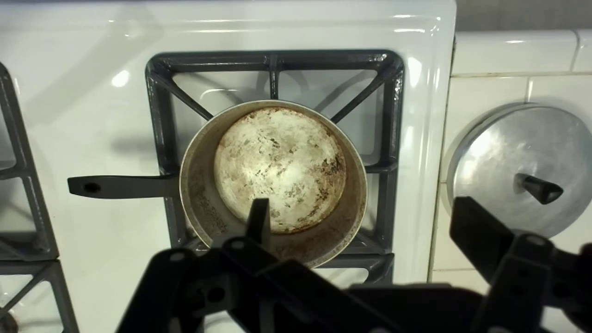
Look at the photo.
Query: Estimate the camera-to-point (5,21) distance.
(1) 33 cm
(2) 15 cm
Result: 1
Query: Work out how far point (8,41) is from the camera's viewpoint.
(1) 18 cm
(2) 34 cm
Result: 2
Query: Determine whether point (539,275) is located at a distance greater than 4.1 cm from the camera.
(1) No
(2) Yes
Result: 2
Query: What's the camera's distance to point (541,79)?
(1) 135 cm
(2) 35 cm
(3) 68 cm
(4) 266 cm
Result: 2
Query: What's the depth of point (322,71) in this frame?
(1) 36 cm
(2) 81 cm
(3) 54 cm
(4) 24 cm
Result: 1
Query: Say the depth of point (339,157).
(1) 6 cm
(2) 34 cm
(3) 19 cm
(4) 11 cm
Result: 2
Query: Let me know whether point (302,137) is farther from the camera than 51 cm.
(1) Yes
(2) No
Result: 2
